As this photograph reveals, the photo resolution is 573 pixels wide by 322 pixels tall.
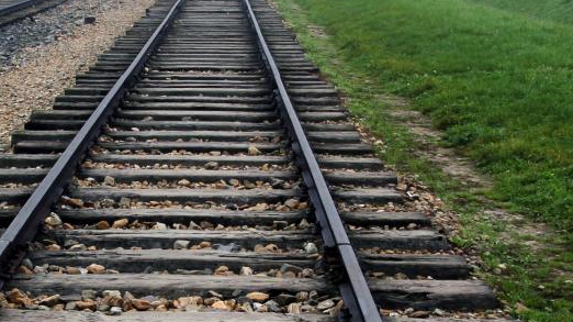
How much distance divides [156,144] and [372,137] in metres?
2.26

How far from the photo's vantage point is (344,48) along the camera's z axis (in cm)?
1640

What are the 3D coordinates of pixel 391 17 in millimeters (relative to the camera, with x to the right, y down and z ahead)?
(2001, -2768, 19220)

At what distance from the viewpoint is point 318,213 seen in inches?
231

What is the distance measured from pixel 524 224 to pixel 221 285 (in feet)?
8.58

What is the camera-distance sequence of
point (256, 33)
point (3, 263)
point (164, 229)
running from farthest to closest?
point (256, 33), point (164, 229), point (3, 263)

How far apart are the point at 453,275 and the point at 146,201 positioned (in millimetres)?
2057

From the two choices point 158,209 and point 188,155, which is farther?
point 188,155

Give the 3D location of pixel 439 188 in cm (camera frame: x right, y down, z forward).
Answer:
(112, 19, 752)

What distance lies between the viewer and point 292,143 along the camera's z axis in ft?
26.0

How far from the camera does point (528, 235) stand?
6471 millimetres

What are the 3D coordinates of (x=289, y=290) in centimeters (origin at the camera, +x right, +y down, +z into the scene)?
(1, 62, 487)

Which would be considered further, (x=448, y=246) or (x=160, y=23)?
(x=160, y=23)

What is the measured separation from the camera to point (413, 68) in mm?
13362

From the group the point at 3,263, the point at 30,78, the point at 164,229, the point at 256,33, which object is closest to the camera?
the point at 3,263

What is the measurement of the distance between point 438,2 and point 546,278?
18.0 metres

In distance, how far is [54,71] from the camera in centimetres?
1252

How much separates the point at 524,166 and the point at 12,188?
13.4 feet

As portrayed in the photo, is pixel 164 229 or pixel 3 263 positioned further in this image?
pixel 164 229

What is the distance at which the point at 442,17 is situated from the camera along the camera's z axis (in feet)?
60.1

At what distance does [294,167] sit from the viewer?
735cm

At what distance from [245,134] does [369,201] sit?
213 cm

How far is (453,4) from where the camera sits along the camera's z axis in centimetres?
2273
